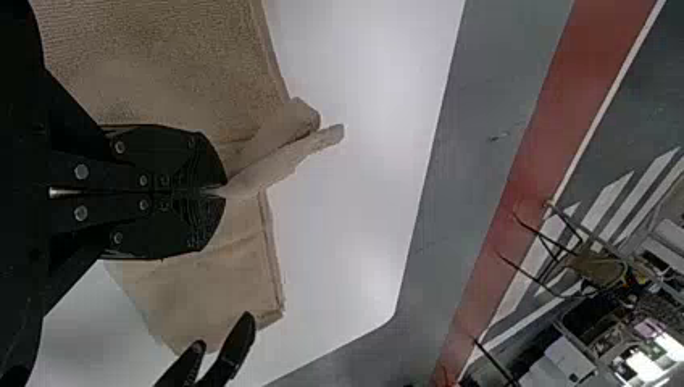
Roughly how far is the spot at (434, 271) from the towel at (162, 65) in the actual scene?
=> 2875 millimeters.
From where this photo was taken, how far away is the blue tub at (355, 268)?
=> Not in the image.
